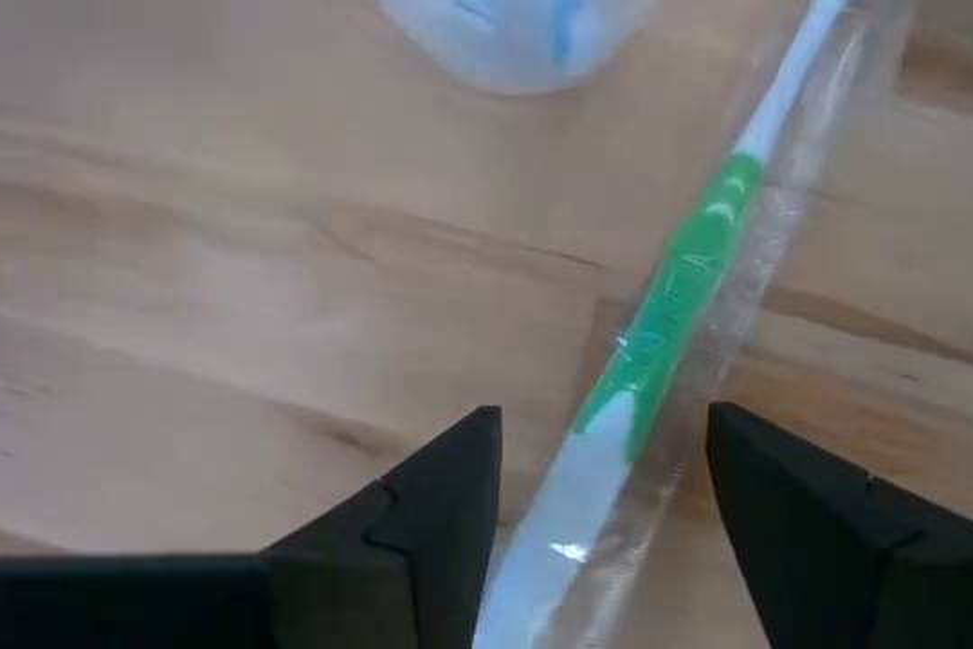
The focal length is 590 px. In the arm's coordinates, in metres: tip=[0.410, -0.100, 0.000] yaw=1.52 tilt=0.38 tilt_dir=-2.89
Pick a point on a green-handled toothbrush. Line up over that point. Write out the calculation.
Green-handled toothbrush: pixel (682, 316)
Going straight down, the gripper lands at: (616, 422)
Gap right in the image: about 0.013 m
Gap up in the image: about 0.021 m
Image right, in the arm's axes = (cos(yaw), sin(yaw)) = (cos(1.52), sin(1.52)) = (0.051, 0.999)
Image up, in the arm's axes = (-sin(yaw), cos(yaw)) = (-0.999, 0.051)
Move = gap right * image right + gap up * image up = 0.013 * (0.051, 0.999) + 0.021 * (-0.999, 0.051) = (-0.020, 0.014) m
New position = tip + move = (0.410, -0.100) + (-0.020, 0.014) = (0.390, -0.086) m
Distance to move = sqrt((-0.020)^2 + 0.014^2) = 0.024 m
Already lined up (within 0.02 m)? 0.024 >= 0.02, so no
